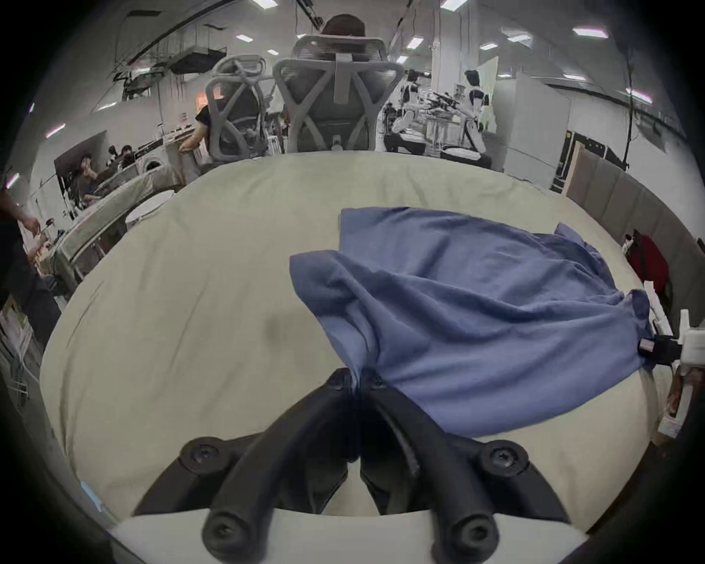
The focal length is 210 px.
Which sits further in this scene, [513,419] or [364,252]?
[364,252]

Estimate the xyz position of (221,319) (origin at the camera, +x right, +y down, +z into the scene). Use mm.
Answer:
(-137, 38, 188)

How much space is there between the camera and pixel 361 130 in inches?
32.66

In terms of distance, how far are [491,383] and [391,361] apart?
0.091m

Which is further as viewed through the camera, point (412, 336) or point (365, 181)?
point (365, 181)

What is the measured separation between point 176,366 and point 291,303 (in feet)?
0.456

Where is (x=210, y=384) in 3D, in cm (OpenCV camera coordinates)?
(-12.2, 8.8, 13.9)

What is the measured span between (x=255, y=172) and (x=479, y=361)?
0.778 m

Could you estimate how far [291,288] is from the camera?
0.219 m

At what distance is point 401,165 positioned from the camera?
63.2 cm

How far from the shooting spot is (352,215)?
33.0 cm

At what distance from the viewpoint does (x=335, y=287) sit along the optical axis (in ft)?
0.641

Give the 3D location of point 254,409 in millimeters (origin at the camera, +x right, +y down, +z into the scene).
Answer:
(-75, 97, 130)

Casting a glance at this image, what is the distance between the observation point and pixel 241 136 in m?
0.969

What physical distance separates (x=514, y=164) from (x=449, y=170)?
276.9 centimetres

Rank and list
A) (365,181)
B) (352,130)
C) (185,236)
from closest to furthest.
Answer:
(185,236), (365,181), (352,130)

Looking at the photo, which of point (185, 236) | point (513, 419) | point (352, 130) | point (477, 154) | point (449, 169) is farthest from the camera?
point (477, 154)

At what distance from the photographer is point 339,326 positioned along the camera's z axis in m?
0.176

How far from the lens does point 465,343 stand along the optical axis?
16.9 cm

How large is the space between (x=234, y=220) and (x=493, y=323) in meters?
0.433

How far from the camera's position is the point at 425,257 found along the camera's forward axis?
0.828 feet

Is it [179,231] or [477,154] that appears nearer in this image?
[179,231]

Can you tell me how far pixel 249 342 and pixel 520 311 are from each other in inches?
10.84
